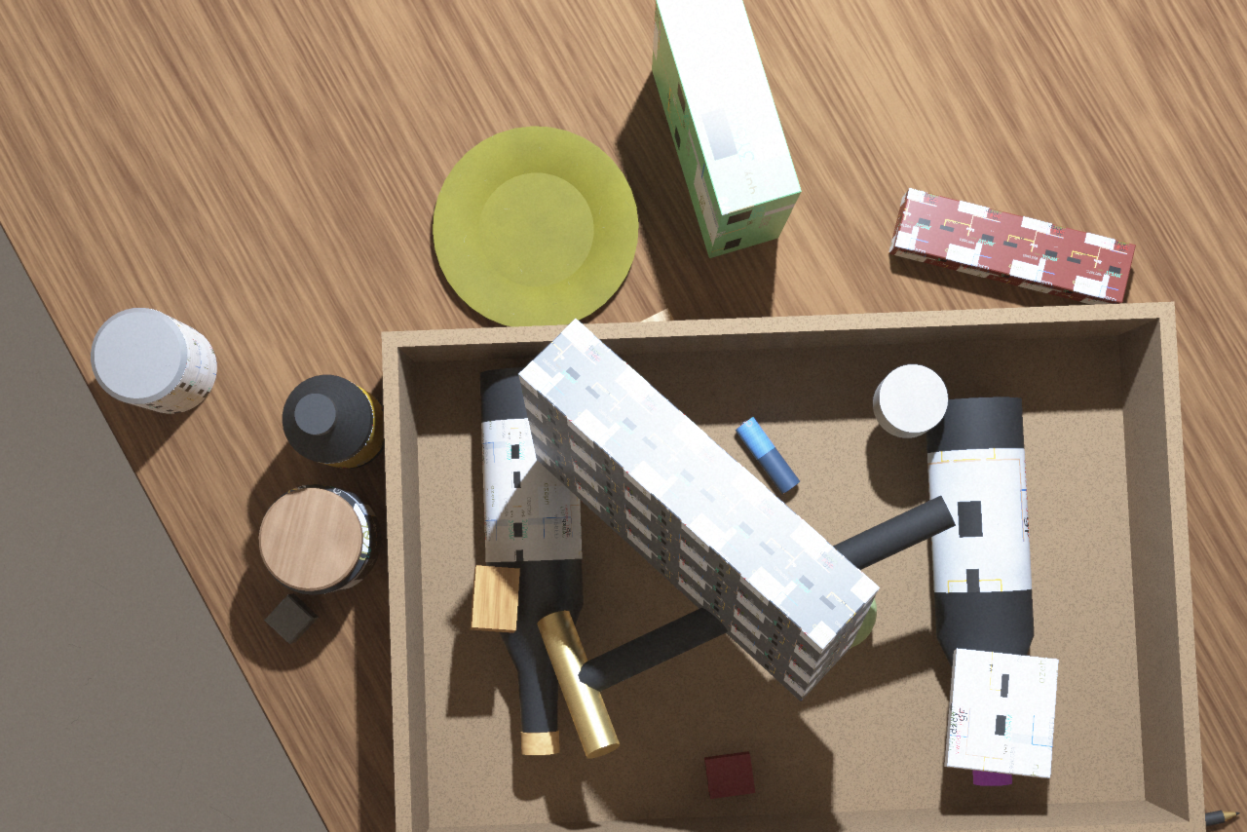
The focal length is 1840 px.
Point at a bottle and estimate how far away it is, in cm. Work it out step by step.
Pixel: (334, 422)
Endpoints: (333, 375), (333, 466)
Size in pixels = 466 - 375 = 91 px
Physical size ≈ 6.8 cm
Distance = focal length · physical size / size in pixels = 1840 · 6.8 / 91 = 137.5 cm
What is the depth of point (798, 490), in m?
1.500
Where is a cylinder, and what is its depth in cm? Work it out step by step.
Pixel: (910, 401)
Endpoints: (883, 428), (937, 374)
Size in pixels = √((937 - 883)² + (428 - 374)²) = 76 px
Physical size ≈ 5.8 cm
Distance = focal length · physical size / size in pixels = 1840 · 5.8 / 76 = 140.4 cm
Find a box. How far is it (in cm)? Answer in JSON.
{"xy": [723, 122], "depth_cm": 132.1}
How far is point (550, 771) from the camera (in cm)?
148.4
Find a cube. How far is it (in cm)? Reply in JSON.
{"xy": [291, 618], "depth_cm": 146.8}
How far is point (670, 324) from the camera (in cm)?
139.2
